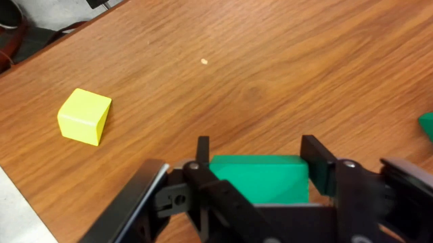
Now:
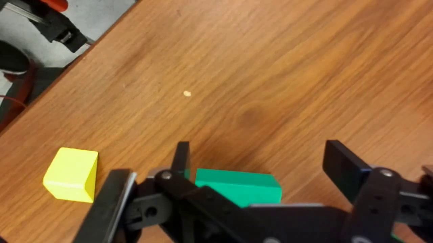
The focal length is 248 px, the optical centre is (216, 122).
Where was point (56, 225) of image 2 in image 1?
[57, 162]
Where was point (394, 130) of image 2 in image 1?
[372, 127]
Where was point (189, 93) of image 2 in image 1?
[206, 62]
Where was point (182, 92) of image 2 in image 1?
[199, 59]
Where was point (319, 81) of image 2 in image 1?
[319, 73]
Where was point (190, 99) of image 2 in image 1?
[206, 67]
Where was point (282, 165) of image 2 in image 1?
[275, 142]
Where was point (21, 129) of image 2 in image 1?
[42, 63]
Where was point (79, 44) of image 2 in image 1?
[99, 2]
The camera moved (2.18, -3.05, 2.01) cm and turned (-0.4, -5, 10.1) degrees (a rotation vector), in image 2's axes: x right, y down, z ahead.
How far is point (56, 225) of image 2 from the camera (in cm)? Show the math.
Same point in image 1: (57, 162)
Lens distortion: small
With the camera's turn undone = (57, 162) rotated by (0.4, 5, -10.1) degrees = (95, 182)
Parallax in y = 182 - 225 = -43 px
Pixels from centre = 182 - 122 = 60 px
Depth = (focal length * move down - pixels from centre * move ahead) / parallax = (248 * (-3.05) - 60 * 2.01) / (-43) = (-756.4 - 120.6) / (-43) = -877 / (-43) = 20.4 cm
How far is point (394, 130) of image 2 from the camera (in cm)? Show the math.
Same point in image 1: (372, 127)
Lens distortion: small
With the camera's turn undone = (372, 127) rotated by (0.4, 5, -10.1) degrees = (402, 94)
Parallax in y = 94 - 130 = -36 px
Pixels from centre = 94 - 122 = -28 px
Depth = (focal length * move down - pixels from centre * move ahead) / parallax = (248 * (-3.05) - (-28) * 2.01) / (-36) = (-756.4 - (-56.28)) / (-36) = -700.12 / (-36) = 19.4 cm
